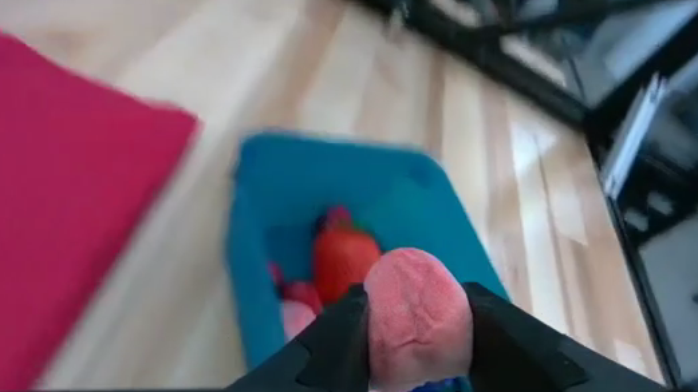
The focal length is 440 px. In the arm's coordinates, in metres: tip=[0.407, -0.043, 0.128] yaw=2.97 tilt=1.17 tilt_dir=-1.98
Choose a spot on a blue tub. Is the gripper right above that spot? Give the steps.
Blue tub: pixel (299, 175)
Where the gripper would land: (414, 303)
Offset right in the image ≈ -0.015 m
Offset up in the image ≈ 0.123 m
Image right, in the arm's axes = (cos(yaw), sin(yaw)) = (cos(2.97), sin(2.97)) = (-0.985, 0.171)
Image up, in the arm's axes = (-sin(yaw), cos(yaw)) = (-0.171, -0.985)
Move = offset right × image right + offset up × image up = -0.015 × (-0.985, 0.171) + 0.123 × (-0.171, -0.985) = (-0.006, -0.124) m
Target = tip + move = (0.407, -0.043) + (-0.006, -0.124) = (0.401, -0.167) m
Length of the move = √((-0.006)² + (-0.124)²) = 0.124 m
Lined up (within 0.02 m)? 0.124 ≥ 0.02, so no
